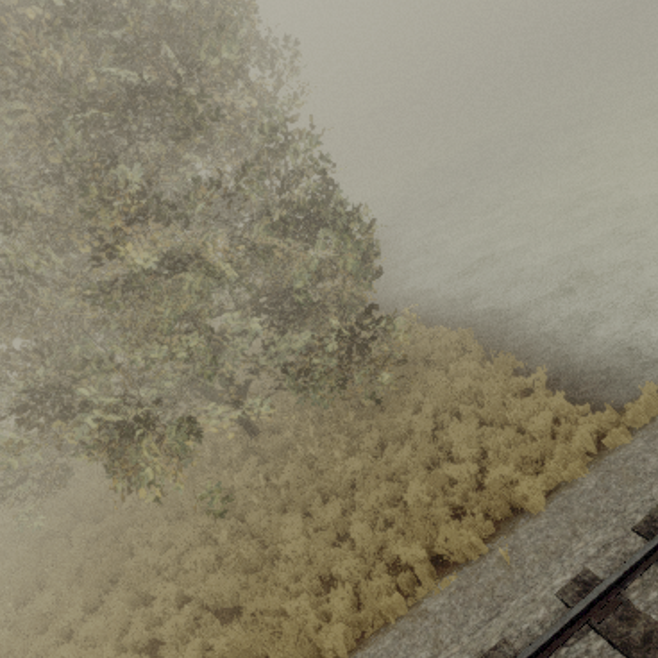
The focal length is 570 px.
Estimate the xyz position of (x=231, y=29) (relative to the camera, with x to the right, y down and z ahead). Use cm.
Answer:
(-186, -582, 1108)

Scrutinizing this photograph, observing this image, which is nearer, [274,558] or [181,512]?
[274,558]

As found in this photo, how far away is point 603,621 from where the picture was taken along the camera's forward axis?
672 centimetres

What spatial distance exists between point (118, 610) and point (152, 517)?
10.4 feet

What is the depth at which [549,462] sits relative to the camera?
32.7 feet

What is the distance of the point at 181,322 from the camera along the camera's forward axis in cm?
1128

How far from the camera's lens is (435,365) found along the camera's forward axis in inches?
613

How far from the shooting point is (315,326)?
1425 cm

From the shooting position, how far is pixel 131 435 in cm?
967

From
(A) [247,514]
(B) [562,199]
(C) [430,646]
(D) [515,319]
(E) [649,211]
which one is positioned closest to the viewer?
(C) [430,646]

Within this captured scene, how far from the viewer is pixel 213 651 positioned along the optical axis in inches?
389

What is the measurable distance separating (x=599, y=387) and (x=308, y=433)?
6.87 meters

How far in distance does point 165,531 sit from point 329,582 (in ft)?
16.9

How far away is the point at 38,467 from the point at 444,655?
12684 mm

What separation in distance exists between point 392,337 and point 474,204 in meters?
17.4

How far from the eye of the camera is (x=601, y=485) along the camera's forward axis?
28.6 ft

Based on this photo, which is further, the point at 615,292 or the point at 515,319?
the point at 515,319

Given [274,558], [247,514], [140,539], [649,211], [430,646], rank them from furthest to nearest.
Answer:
[649,211] > [140,539] > [247,514] > [274,558] > [430,646]

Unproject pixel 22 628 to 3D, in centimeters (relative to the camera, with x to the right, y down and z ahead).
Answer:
(-685, 672, 1342)

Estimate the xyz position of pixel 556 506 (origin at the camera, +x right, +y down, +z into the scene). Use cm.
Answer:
(357, 277, 880)

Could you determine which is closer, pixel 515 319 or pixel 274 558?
pixel 274 558

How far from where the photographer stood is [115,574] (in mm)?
13797
